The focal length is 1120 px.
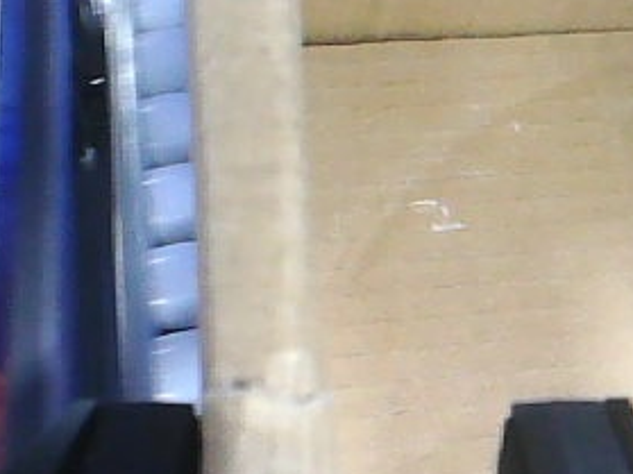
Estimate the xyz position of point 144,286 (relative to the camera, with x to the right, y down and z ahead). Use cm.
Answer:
(-5.0, 1.4, 33.0)

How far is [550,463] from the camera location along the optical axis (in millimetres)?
97

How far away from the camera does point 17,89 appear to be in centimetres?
38.5

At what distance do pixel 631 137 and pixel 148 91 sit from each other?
15.1cm

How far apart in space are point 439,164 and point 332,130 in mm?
32

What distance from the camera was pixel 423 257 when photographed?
0.31 metres

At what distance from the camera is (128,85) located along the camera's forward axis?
14.35 inches

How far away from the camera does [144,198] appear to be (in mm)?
343

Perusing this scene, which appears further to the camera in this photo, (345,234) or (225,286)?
(345,234)

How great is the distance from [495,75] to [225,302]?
250mm

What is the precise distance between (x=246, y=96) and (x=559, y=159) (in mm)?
234

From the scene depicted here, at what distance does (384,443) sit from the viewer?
29.3cm

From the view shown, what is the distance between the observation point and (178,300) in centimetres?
32.2

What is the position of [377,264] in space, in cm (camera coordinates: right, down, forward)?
(1.7, 0.8, 31.0)

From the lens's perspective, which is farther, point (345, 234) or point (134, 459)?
point (345, 234)

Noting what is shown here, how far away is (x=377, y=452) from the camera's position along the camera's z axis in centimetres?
29.2

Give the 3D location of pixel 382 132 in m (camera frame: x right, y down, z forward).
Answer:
(0.019, -0.030, 0.325)

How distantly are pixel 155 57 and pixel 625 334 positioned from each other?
17.1cm

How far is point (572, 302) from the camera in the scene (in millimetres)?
310

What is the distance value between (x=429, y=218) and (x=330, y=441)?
0.22 meters
